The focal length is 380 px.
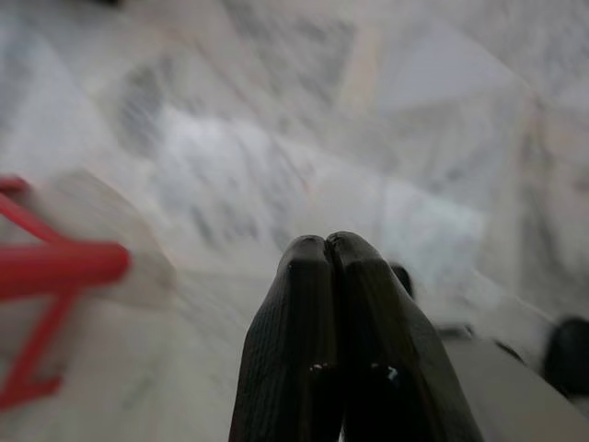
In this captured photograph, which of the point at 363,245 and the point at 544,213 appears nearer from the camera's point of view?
the point at 363,245

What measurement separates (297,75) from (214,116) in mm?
180

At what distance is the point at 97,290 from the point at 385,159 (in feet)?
2.177

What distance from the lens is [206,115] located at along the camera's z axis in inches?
29.27

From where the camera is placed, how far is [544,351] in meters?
0.621

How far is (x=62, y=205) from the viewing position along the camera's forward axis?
2.680ft

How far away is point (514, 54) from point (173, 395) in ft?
3.065

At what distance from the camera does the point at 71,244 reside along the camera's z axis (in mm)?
690

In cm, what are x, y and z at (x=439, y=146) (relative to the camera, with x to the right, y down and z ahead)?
(25.5, -12.9, 66.5)

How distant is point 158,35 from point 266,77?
0.953 feet

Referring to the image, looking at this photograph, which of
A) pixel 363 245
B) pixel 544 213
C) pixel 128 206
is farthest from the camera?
pixel 128 206

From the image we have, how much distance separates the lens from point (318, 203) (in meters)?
0.690

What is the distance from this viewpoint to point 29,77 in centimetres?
85.9

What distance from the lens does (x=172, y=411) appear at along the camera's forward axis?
0.783 metres

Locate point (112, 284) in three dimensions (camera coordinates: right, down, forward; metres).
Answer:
(-0.392, 0.138, 0.792)

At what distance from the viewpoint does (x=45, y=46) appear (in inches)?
33.88

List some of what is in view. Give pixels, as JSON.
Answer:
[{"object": "blurred red bar", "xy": [56, 266]}]
